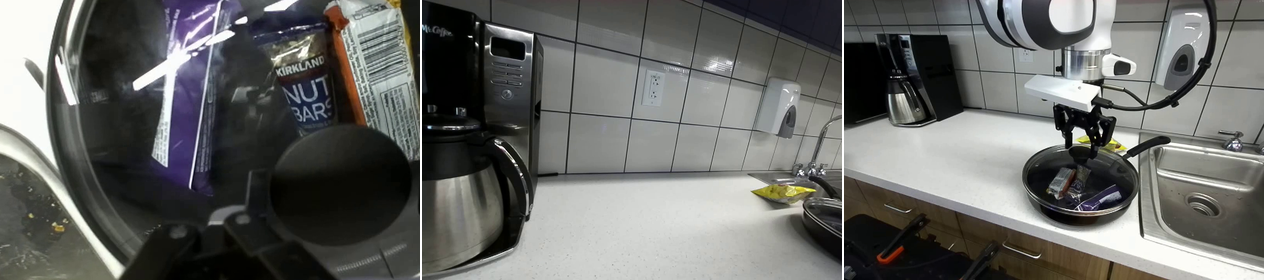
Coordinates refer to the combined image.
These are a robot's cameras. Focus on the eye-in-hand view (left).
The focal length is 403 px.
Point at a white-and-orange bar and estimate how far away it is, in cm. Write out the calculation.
Location: (380, 64)
Edge pixels: (345, 83), (413, 68)
Span in pixels = sqrt((413 - 345)**2 + (83 - 68)**2) = 70 px
Actual span ~ 3.9 cm
Depth = focal length * actual span / span in pixels = 403 * 3.9 / 70 = 22.5 cm
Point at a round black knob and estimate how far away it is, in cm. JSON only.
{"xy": [341, 184], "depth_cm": 16.3}
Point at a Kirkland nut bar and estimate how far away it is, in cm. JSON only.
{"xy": [303, 85], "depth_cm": 24.0}
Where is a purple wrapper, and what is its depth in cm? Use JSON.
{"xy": [188, 74], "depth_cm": 23.4}
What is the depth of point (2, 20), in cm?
24.2
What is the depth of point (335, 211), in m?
0.165
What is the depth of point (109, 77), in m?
0.233
